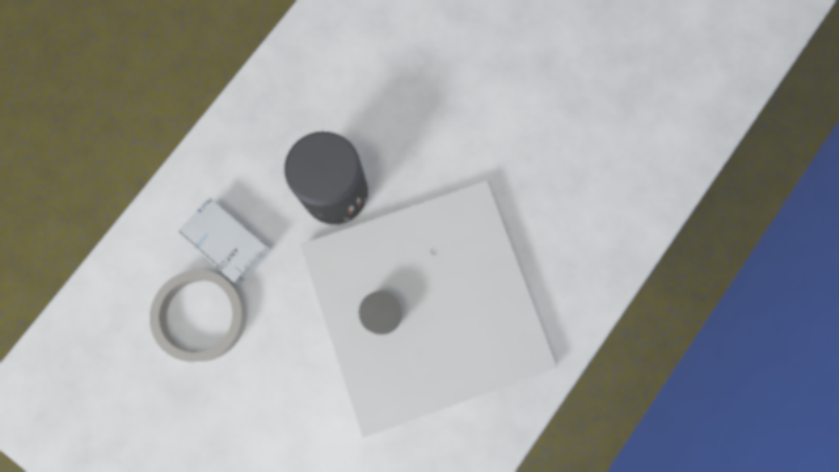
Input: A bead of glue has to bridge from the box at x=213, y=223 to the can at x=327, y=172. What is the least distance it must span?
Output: 6cm.
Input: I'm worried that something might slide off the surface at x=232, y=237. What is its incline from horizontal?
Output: 0°.
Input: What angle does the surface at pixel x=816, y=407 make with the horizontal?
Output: 90°.
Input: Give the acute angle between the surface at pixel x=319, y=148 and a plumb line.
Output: 90°.
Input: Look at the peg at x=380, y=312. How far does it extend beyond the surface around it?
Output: 3cm.
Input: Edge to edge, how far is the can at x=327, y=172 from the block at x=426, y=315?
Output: 1cm.
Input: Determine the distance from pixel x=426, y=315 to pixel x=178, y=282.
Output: 26cm.
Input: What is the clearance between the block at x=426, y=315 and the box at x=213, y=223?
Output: 3cm.
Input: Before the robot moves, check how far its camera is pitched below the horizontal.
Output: 81°.
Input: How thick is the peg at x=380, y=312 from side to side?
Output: 4cm.
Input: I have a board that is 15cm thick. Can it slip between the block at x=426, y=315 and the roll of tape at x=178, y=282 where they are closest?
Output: Nope.
